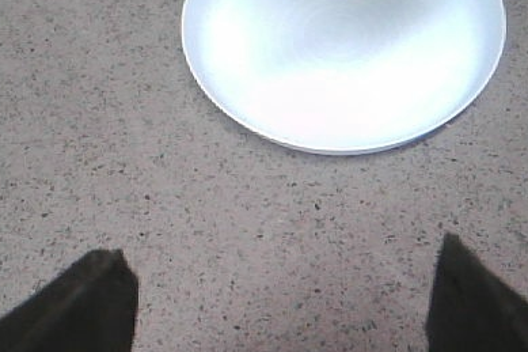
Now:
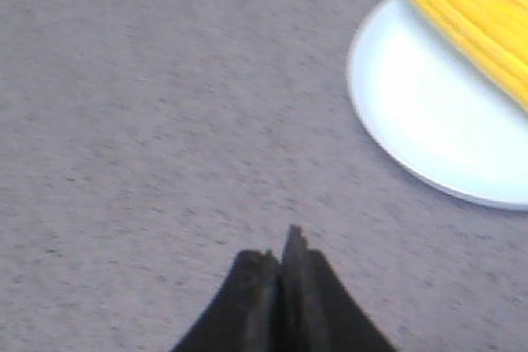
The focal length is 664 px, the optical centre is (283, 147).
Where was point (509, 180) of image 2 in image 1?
[337, 125]
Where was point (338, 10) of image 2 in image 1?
out of view
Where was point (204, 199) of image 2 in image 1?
[27, 168]
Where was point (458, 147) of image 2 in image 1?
[288, 95]
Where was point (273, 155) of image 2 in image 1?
[101, 116]
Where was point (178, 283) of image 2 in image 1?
[0, 261]
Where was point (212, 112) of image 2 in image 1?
[34, 72]
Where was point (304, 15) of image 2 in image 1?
out of view
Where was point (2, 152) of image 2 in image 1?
out of view
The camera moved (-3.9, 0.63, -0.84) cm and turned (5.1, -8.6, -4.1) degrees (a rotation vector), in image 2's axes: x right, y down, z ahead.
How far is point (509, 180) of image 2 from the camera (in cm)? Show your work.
Match in image 1: (337, 125)
Lens distortion: small
Without the rotation = (337, 125) rotated by (-5.1, 8.6, 4.1) degrees = (439, 192)
Parallax in x = 439 - 509 = -70 px
Pixels from centre = 439 - 283 = 156 px
Depth = (focal length * move right - pixels from centre * move ahead) / parallax = (664 * (-3.9) - 156 * (-0.84)) / (-70) = (-2589.6 - (-131.04)) / (-70) = -2458.56 / (-70) = 35.1 cm
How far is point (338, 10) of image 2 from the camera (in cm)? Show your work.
Match in image 1: out of view, so can't triangulate
Depth ~ 46.9 cm
